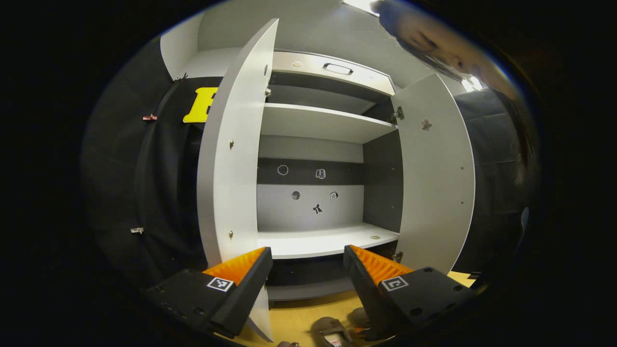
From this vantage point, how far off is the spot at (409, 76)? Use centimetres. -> 138.7 cm.
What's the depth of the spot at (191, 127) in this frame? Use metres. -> 0.651 m.
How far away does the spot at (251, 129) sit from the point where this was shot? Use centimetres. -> 23.8 cm.
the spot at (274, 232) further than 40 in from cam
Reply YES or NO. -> NO.
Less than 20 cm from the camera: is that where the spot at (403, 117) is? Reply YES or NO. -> NO.
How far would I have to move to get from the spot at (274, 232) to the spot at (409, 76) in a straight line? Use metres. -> 2.582 m.
